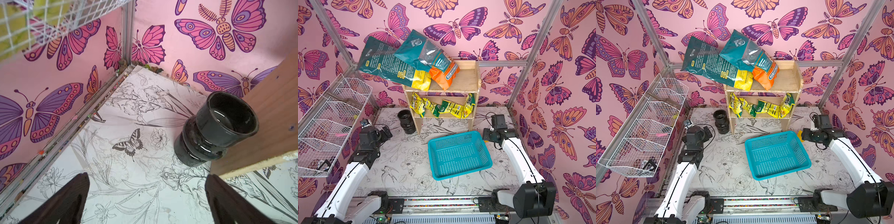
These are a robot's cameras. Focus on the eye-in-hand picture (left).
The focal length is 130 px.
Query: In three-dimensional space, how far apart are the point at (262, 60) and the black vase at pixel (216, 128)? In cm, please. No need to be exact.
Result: 34 centimeters
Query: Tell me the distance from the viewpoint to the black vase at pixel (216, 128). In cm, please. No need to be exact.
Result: 21 centimeters
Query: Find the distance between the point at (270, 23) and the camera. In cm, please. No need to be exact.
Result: 33 centimeters
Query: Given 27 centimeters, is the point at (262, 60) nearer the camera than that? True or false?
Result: false
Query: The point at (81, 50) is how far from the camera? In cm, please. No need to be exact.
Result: 33 centimeters
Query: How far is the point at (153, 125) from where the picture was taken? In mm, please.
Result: 386 millimeters
